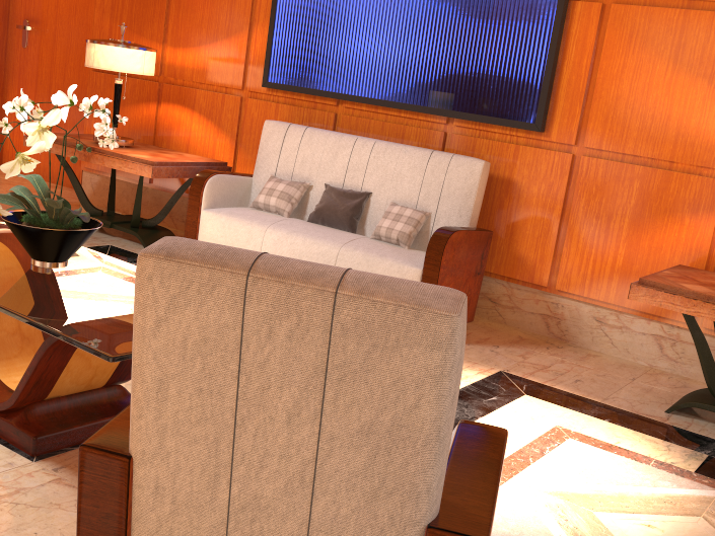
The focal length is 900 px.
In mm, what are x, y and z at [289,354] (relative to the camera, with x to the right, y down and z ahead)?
(-109, 138, 1434)

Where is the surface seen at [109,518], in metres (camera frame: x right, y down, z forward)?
(-0.45, 0.45, 1.61)

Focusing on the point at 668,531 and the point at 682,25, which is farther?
the point at 682,25

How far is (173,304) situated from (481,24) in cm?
402

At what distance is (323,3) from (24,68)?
360cm

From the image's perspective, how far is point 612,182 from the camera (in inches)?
189

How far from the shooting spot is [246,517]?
1551 millimetres

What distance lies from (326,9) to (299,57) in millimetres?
348

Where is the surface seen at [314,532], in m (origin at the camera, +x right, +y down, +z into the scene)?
(-0.07, 0.45, 1.53)

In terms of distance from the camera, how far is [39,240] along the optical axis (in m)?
2.97

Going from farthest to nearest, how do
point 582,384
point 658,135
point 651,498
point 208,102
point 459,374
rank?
point 208,102, point 658,135, point 582,384, point 651,498, point 459,374

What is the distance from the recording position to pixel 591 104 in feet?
15.8

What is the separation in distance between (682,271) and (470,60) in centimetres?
173

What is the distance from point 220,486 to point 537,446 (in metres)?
2.14

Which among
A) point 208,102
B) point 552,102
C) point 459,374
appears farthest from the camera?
point 208,102

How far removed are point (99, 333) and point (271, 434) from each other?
3.67ft

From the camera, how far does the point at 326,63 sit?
5683 millimetres

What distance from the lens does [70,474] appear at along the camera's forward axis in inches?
105

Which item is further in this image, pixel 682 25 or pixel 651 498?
pixel 682 25

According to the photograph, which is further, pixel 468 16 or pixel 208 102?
pixel 208 102

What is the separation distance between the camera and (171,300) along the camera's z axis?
4.78 ft

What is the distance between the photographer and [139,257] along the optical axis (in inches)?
57.4

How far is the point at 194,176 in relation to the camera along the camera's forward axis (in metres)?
5.77
